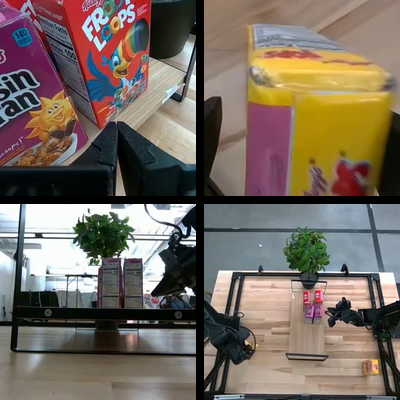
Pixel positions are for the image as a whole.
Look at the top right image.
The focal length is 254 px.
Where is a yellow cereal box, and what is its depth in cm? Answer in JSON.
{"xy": [316, 121], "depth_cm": 6.6}
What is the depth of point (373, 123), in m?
0.067
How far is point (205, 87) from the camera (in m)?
0.185
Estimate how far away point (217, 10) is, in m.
0.170
